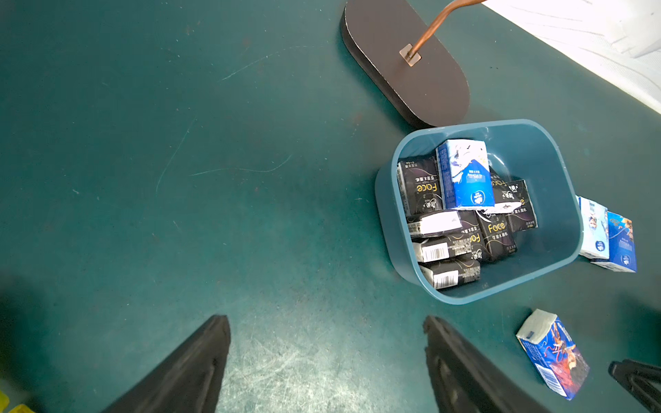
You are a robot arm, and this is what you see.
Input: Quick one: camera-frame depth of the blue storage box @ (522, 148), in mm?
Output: approx. 300 mm
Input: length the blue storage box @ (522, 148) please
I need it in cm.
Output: approx. 23.5 cm
